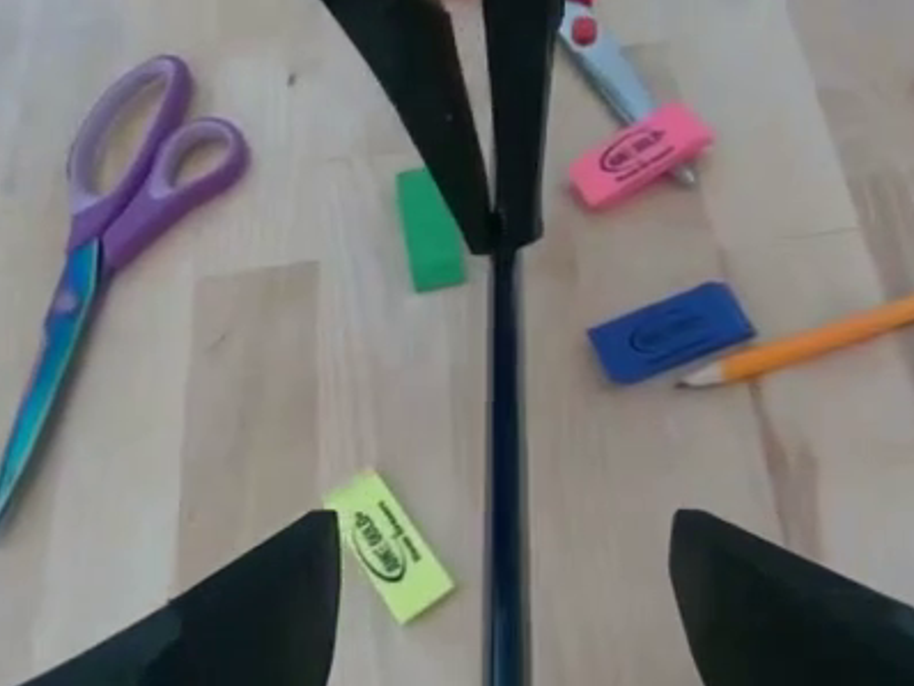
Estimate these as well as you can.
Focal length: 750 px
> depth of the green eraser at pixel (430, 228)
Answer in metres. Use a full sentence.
The range from the camera to the green eraser at pixel (430, 228) is 0.267 metres.
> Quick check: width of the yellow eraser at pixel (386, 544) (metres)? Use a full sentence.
The width of the yellow eraser at pixel (386, 544) is 0.020 metres.
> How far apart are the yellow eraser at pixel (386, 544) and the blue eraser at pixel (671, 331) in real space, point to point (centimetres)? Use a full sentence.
Measured in 3D, the distance from the yellow eraser at pixel (386, 544) to the blue eraser at pixel (671, 331) is 11.1 centimetres.
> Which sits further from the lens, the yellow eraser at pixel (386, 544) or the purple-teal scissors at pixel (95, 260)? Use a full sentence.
From the camera's viewpoint, the farther of the purple-teal scissors at pixel (95, 260) and the yellow eraser at pixel (386, 544) is the purple-teal scissors.
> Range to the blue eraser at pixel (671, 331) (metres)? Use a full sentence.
The z-distance from the camera to the blue eraser at pixel (671, 331) is 0.235 metres.
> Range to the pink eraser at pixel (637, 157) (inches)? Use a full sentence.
The estimated depth of the pink eraser at pixel (637, 157) from the camera is 10.2 inches.
